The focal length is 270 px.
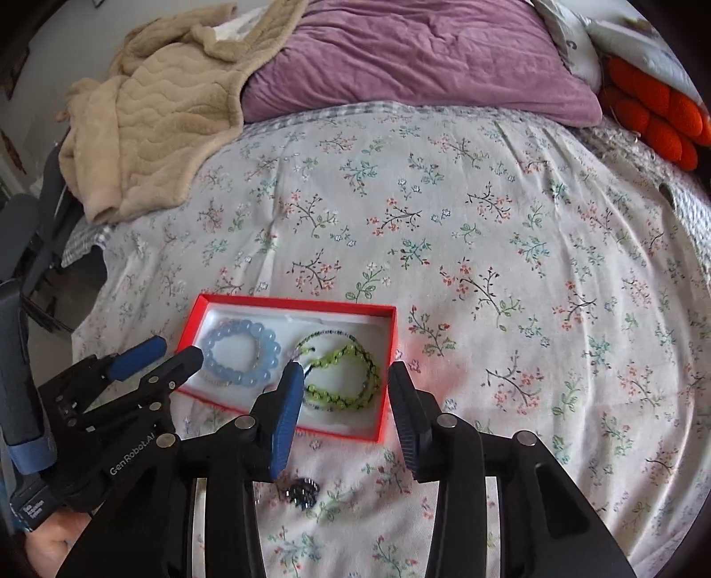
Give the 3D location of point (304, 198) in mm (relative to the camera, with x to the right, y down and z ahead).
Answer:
(-55, -127, 321)

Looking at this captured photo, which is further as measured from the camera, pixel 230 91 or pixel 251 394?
pixel 230 91

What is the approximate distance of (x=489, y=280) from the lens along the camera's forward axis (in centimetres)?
23.0

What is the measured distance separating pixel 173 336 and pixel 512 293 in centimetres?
36.4

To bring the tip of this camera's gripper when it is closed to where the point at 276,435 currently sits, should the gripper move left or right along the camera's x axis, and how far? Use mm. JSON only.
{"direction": "left", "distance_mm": 23}

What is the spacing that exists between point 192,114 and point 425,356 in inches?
24.96

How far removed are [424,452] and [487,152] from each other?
1.149 ft

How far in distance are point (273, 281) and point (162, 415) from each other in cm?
19.7

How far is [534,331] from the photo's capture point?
20.0 centimetres

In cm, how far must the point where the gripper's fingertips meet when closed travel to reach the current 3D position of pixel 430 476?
6.9

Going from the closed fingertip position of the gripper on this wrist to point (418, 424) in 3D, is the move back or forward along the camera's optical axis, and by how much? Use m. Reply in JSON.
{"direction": "back", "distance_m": 0.053}

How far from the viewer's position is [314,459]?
190 mm

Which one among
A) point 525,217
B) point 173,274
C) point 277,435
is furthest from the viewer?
point 173,274

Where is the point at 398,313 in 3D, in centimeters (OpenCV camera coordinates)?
(4.5, 1.2, 24.4)

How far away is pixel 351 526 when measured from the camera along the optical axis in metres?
0.156

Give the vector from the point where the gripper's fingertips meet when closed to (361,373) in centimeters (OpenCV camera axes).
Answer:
(0.8, 1.4, 5.7)

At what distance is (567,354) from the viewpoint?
0.180 meters

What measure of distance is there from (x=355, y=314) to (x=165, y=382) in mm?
141

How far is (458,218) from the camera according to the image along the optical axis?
27.1cm

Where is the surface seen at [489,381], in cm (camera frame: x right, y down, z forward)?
(11.3, 6.4, 19.2)

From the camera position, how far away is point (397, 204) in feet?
0.966

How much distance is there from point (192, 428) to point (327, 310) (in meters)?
0.183

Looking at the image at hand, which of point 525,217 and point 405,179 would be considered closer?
point 525,217

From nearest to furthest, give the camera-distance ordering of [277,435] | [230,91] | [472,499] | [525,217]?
[472,499], [277,435], [525,217], [230,91]

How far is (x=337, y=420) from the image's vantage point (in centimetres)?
17.4

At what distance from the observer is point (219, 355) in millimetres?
215

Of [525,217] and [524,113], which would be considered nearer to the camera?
[525,217]
